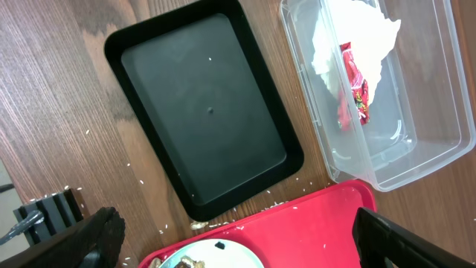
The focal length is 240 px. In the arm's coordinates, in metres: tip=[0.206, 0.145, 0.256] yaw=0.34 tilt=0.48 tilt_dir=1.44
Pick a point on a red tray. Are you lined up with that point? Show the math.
Red tray: at (296, 234)
Going straight down, the gripper lands at: (195, 150)
Error right in the picture ≈ 0.165 m
Error up in the picture ≈ -0.143 m
Picture right, in the arm's axes = (cos(yaw), sin(yaw)) = (cos(0.34), sin(0.34)) = (0.943, 0.333)
Picture up, in the arm's axes = (-sin(yaw), cos(yaw)) = (-0.333, 0.943)
Move = error right × picture right + error up × picture up = 0.165 × (0.943, 0.333) + (-0.143) × (-0.333, 0.943) = (0.203, -0.080) m
Target = tip + move = (0.206, 0.145) + (0.203, -0.080) = (0.409, 0.065) m
Length of the move = √(0.203² + (-0.080)²) = 0.218 m
Lined up (within 0.02 m)? 0.218 ≥ 0.02, so no
